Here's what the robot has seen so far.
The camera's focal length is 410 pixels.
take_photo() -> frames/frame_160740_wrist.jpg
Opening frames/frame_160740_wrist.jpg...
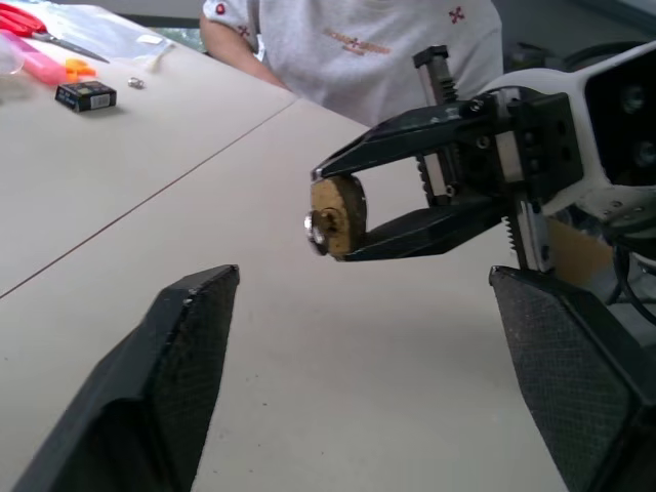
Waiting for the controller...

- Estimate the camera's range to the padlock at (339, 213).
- Approximately 12.7 centimetres.
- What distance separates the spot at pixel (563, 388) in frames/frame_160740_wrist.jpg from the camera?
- Approximately 7.1 centimetres.
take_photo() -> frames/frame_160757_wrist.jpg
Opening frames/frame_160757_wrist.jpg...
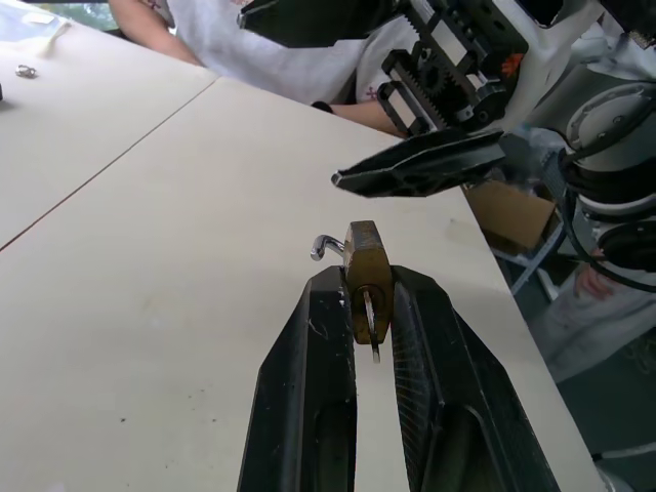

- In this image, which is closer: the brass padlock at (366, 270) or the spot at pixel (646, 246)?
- The brass padlock at (366, 270).
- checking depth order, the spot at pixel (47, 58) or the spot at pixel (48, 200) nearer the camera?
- The spot at pixel (48, 200).
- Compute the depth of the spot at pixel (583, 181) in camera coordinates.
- Approximately 26.1 centimetres.
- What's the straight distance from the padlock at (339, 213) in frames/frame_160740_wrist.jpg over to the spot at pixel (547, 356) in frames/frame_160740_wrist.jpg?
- Approximately 7.1 centimetres.
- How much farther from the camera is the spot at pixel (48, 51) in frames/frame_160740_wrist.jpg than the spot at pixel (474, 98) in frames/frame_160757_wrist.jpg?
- 26.1 centimetres.
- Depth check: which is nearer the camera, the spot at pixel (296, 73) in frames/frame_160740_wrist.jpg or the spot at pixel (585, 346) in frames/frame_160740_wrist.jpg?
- The spot at pixel (585, 346) in frames/frame_160740_wrist.jpg.
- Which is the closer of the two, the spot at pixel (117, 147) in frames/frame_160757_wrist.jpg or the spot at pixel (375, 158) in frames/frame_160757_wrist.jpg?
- The spot at pixel (375, 158) in frames/frame_160757_wrist.jpg.
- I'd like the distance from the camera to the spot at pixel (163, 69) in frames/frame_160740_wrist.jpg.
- Approximately 49.7 centimetres.
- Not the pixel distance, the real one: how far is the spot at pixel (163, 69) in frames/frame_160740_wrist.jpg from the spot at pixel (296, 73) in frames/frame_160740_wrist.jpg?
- Approximately 30.7 centimetres.
